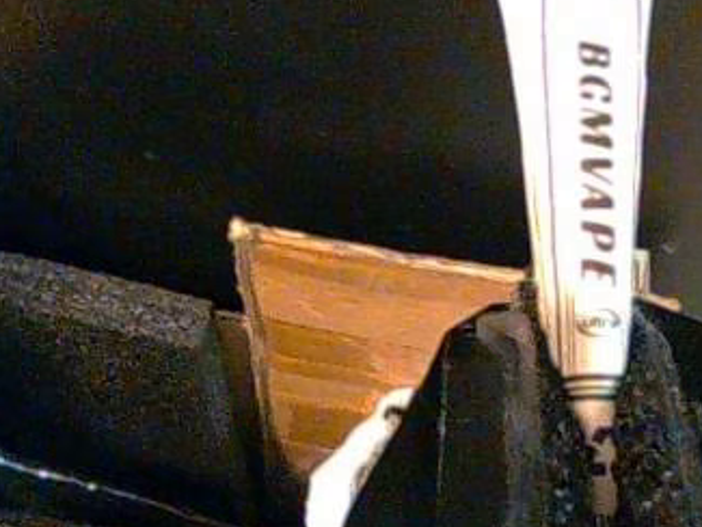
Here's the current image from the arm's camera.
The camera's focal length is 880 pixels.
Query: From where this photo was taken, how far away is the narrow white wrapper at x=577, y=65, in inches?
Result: around 3.0 in
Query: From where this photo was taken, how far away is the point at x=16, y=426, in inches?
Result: around 17.4 in
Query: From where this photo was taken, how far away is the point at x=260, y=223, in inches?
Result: around 12.2 in
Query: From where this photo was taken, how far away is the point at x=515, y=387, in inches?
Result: around 2.9 in
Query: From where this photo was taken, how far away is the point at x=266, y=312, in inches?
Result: around 13.3 in
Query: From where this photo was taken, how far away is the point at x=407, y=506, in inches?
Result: around 2.6 in
